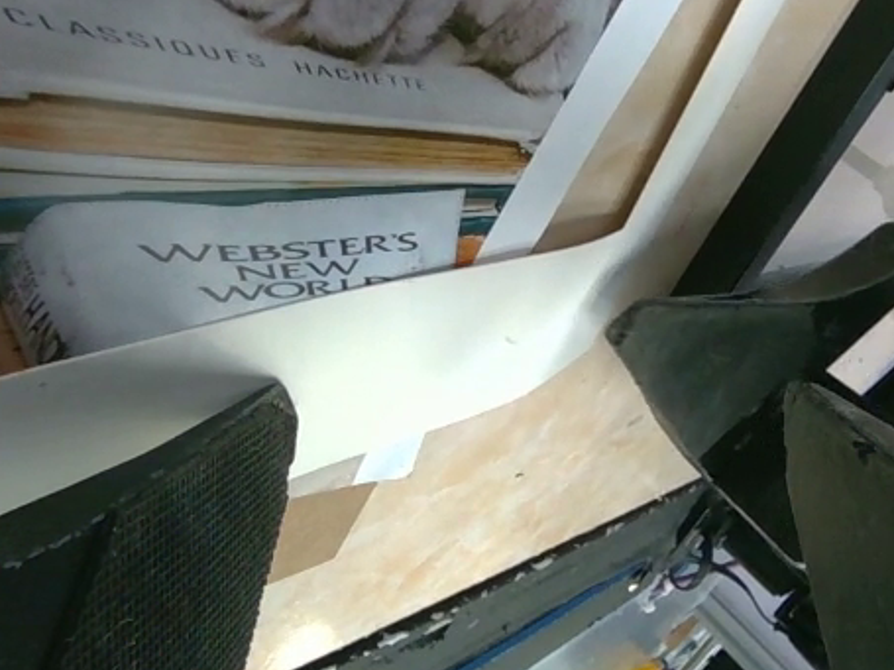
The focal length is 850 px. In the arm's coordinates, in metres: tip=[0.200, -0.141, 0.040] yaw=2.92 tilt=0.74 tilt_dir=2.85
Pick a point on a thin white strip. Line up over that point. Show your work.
Thin white strip: at (401, 354)
Where the gripper would land: (427, 303)
Error right in the image ≈ -0.008 m
Error up in the image ≈ -0.011 m
Image right, in the arm's axes = (cos(yaw), sin(yaw)) = (cos(2.92), sin(2.92)) = (-0.976, 0.220)
Image up, in the arm's axes = (-sin(yaw), cos(yaw)) = (-0.220, -0.976)
Move = error right · image right + error up · image up = -0.008 · (-0.976, 0.220) + (-0.011) · (-0.220, -0.976) = (0.010, 0.009) m
Target = tip + move = (0.200, -0.141) + (0.010, 0.009) = (0.210, -0.132) m
Length of the move = √(0.010² + 0.009²) = 0.013 m
Lined up before moving (within 0.02 m)? 0.013 < 0.02, so yes
